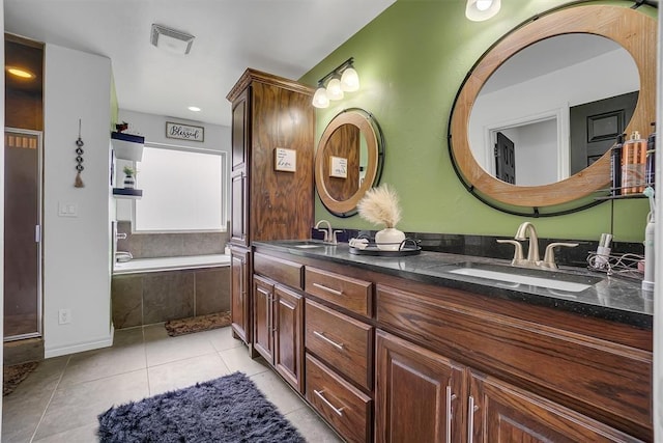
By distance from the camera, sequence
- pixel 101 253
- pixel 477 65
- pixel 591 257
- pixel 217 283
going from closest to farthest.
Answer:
pixel 591 257, pixel 477 65, pixel 101 253, pixel 217 283

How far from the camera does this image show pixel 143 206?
13.5 ft

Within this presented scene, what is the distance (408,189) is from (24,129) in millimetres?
3045

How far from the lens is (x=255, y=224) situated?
252 cm

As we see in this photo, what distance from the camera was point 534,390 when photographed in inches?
30.2

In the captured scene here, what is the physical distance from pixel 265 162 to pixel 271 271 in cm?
97

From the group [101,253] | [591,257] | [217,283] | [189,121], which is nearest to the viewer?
[591,257]

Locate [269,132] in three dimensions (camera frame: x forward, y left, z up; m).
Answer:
(2.58, 0.52, 0.76)

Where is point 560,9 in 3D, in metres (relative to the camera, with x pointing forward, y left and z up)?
(1.24, -0.94, 0.86)

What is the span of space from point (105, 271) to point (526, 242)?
323 cm

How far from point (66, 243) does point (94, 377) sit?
3.74ft

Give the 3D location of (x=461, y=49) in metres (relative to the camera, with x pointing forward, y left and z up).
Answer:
(1.61, -0.69, 0.91)

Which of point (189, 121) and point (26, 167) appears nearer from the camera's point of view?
point (26, 167)

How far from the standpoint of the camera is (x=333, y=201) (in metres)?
2.55

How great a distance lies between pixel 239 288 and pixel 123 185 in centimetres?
211

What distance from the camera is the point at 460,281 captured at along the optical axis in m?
0.91

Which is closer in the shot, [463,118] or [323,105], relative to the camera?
[463,118]

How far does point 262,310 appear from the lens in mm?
2240

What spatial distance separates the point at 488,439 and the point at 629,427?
0.34 metres

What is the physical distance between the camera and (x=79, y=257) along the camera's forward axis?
262cm

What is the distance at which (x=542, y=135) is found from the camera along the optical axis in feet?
4.38

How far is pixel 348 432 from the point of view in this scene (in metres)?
1.38

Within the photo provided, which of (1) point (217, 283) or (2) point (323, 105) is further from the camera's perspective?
(1) point (217, 283)
